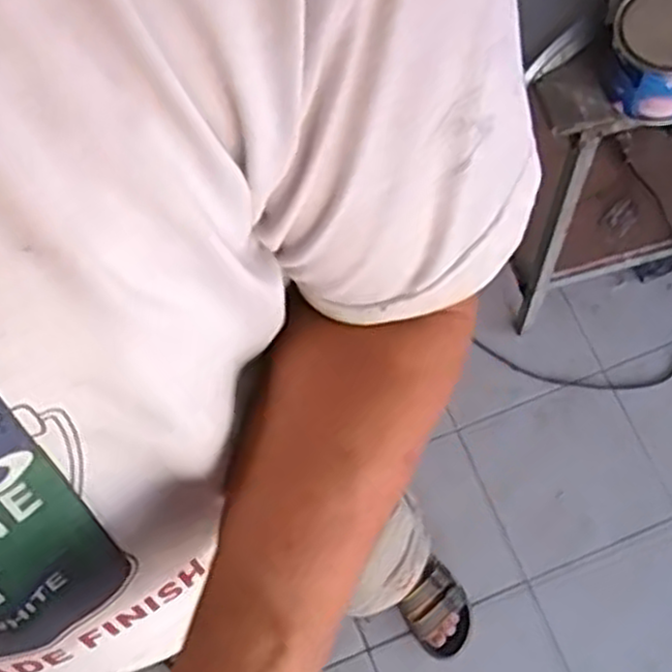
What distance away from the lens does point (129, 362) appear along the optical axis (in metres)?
0.244

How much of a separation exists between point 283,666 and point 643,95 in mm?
811

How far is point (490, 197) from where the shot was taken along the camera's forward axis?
12.50 inches

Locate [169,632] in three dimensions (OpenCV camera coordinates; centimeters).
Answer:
(-8.3, 15.0, 39.5)

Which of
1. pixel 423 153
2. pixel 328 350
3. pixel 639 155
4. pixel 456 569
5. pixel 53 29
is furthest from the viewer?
pixel 639 155

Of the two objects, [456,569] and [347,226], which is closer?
[347,226]

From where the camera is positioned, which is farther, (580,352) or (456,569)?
(580,352)

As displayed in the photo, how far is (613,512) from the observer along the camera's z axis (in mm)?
1338

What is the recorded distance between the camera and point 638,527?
132.7 cm

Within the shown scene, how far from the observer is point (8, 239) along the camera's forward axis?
0.643 feet

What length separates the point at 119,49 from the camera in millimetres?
186

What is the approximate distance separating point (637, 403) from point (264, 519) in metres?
1.248

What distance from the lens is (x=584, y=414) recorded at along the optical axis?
4.640 feet

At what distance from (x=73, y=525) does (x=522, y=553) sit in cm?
112.3

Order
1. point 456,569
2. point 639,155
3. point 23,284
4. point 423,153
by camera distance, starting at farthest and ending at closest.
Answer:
point 639,155 → point 456,569 → point 423,153 → point 23,284

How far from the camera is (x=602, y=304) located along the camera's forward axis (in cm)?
147.6

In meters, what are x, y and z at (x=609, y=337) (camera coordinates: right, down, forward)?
(0.515, 0.004, 1.455)

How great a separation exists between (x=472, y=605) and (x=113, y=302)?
117.7 centimetres

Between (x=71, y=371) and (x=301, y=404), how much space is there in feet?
0.415

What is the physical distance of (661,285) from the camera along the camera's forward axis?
148.8cm

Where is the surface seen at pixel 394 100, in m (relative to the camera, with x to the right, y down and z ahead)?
(0.018, -0.067, 0.237)

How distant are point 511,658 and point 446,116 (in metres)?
1.203
